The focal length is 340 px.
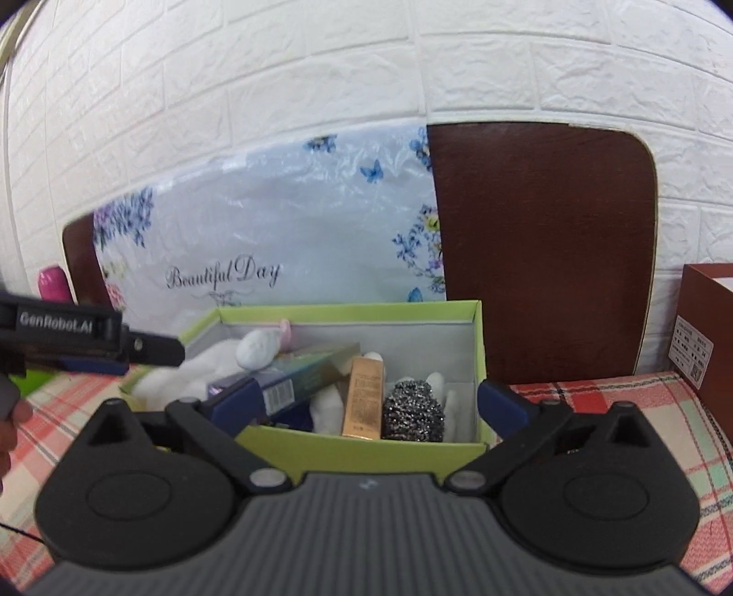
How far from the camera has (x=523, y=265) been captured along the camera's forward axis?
270 millimetres

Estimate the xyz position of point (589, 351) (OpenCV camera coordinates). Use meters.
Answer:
(0.217, 0.054, 0.279)

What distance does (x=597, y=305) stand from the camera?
26.3 centimetres

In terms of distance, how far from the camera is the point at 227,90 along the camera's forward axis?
0.295 m

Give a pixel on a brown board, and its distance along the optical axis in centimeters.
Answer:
[541, 239], 25.9 centimeters

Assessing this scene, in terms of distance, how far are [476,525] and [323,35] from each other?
1.186 feet

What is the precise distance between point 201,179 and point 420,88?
23.6 cm

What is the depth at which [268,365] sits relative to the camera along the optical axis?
21.6 centimetres

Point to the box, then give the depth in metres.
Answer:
(348,310), 0.309 metres

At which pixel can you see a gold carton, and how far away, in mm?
(364, 394), 225 mm

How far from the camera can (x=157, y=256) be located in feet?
1.195

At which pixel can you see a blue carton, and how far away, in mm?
(284, 381), 198 mm

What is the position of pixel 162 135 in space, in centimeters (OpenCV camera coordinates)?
(-25.2, -19.8, 33.1)

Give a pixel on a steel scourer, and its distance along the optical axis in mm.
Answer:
(412, 411), 210 mm

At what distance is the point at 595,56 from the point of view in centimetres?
20.0

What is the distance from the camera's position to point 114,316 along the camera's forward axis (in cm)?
12.8

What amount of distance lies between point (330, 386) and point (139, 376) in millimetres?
170

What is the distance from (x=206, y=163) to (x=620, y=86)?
43.0 cm

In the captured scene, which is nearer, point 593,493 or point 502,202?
point 593,493

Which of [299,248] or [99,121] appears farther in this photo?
[99,121]

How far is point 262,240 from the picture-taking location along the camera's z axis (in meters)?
0.321

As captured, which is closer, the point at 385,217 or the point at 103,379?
the point at 385,217
